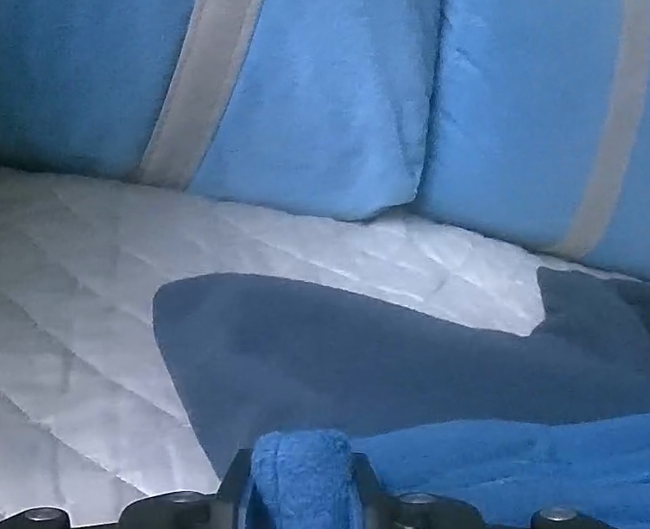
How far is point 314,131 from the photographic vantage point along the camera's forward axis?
1.415ft

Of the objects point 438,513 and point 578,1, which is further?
point 578,1

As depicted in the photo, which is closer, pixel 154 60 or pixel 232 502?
pixel 232 502

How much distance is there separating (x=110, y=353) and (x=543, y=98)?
1.345 ft

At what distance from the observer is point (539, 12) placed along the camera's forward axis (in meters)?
0.493

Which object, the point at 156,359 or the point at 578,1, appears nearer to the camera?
the point at 156,359

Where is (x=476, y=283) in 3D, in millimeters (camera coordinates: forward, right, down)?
(463, 111, 13)

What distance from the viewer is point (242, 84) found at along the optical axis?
39.8 cm

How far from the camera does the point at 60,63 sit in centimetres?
34.2

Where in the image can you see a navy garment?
[349, 340]

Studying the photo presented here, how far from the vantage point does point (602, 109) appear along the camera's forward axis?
20.85 inches

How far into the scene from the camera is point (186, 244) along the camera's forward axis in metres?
0.383

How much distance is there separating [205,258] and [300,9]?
176mm

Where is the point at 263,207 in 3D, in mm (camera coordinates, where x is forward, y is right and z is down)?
(453, -43, -41)

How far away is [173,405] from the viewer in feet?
0.858

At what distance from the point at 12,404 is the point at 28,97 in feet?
0.665

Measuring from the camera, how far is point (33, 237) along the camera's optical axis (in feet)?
1.072

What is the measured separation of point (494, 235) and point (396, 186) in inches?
5.04
